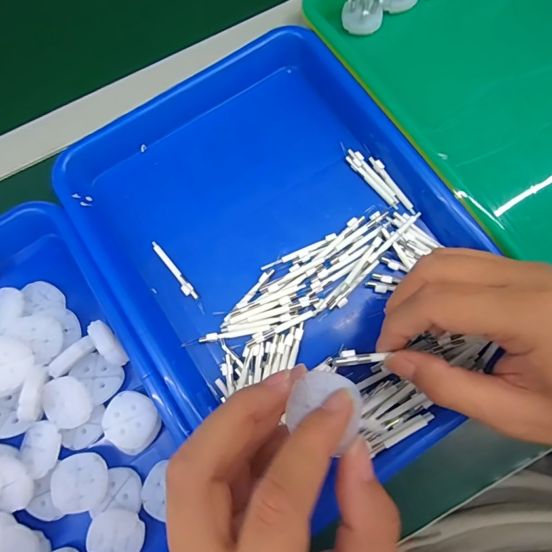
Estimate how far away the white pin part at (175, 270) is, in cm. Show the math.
Endpoints: (152, 241), (195, 300)
Real span ≈ 5.8 cm
Apparent span = √((195 − 152)² + (300 − 241)²) = 73 px
Focal length ≈ 360 px
Distance = focal length × real span ÷ apparent span = 360 × 5.8 ÷ 73 = 28.6 cm
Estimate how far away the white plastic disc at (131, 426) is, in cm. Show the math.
Endpoints: (149, 398), (113, 445)
Real span ≈ 4.2 cm
Apparent span = √((149 − 113)² + (445 − 398)²) = 59 px
Distance = focal length × real span ÷ apparent span = 360 × 4.2 ÷ 59 = 25.6 cm
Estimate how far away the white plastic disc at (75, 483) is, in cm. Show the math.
Endpoints: (79, 453), (79, 513)
Real span ≈ 4.1 cm
Apparent span = 513 − 453 = 60 px
Distance = focal length × real span ÷ apparent span = 360 × 4.1 ÷ 60 = 24.6 cm
